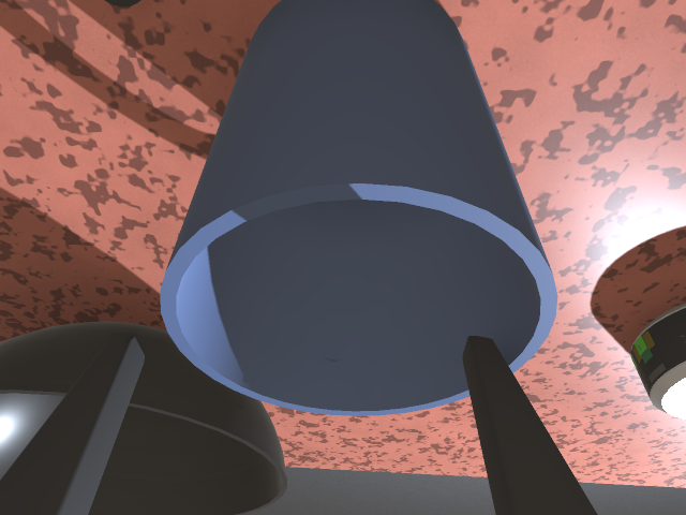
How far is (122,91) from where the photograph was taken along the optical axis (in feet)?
0.530

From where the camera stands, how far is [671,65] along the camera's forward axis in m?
0.152

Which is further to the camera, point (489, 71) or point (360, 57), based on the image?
point (489, 71)

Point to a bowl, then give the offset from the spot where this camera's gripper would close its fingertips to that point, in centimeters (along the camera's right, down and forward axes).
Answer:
(148, 441), offset (-13.1, 11.2, 22.6)

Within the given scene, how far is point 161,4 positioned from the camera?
5.54 inches

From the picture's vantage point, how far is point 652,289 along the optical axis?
23.5 centimetres

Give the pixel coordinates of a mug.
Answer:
(356,265)

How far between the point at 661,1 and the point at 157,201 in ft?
0.627

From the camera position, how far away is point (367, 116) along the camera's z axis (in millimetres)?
80

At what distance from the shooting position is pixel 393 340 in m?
0.136

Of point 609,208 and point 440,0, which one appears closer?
point 440,0

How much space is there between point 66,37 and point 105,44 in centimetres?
1.2

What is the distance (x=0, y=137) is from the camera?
6.94 inches

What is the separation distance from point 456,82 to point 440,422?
0.308 meters

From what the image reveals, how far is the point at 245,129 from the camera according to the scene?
0.090 m

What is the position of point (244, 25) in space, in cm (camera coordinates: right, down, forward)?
(-3.1, -7.2, 14.5)

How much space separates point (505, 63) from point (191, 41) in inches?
4.01

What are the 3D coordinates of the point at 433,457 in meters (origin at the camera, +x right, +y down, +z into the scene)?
(0.080, 0.177, 0.411)

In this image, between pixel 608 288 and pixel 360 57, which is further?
pixel 608 288
